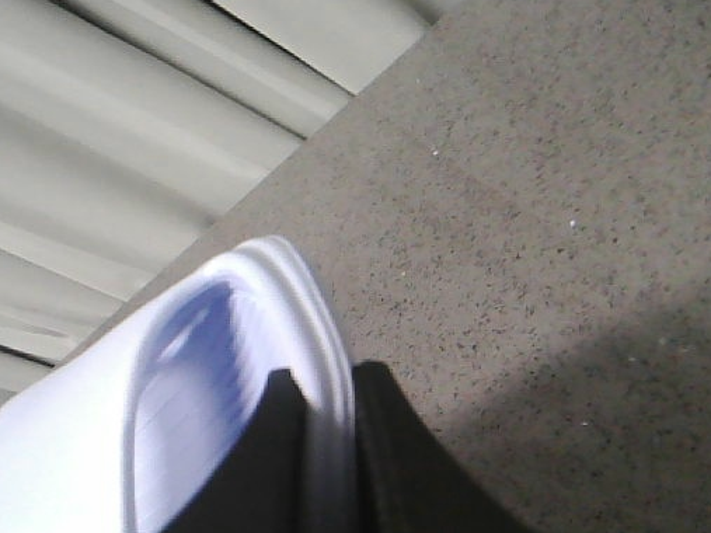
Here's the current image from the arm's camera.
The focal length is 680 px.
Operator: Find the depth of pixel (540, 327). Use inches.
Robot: approx. 14.8 inches
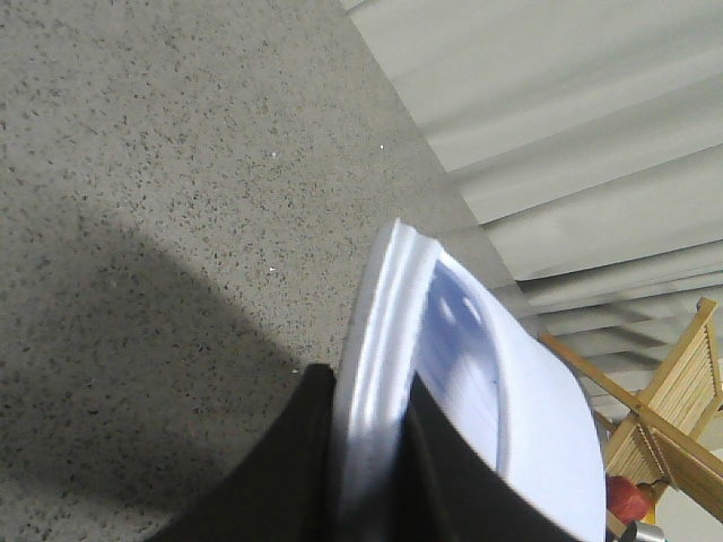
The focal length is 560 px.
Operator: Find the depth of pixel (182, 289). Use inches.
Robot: approx. 10.4 inches
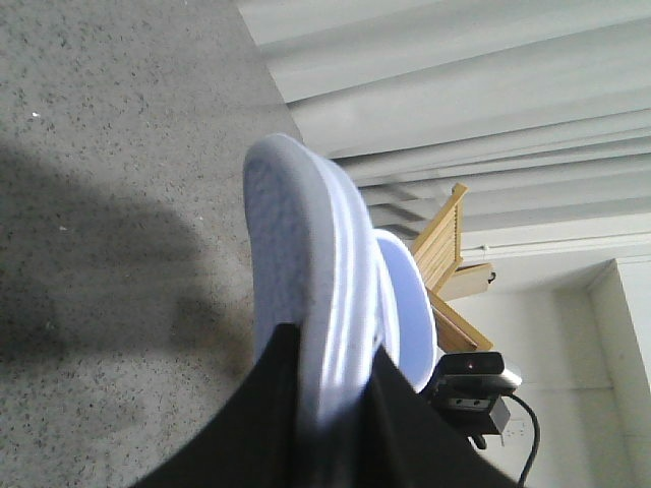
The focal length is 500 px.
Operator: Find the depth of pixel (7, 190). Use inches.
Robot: approx. 9.5 inches
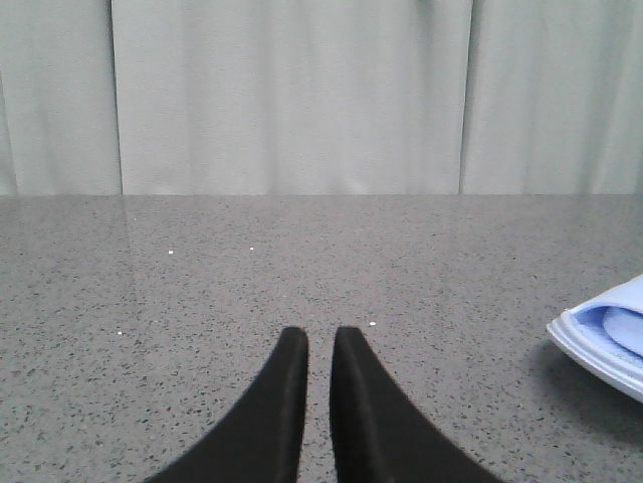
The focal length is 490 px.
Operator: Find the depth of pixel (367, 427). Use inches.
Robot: approx. 2.9 inches
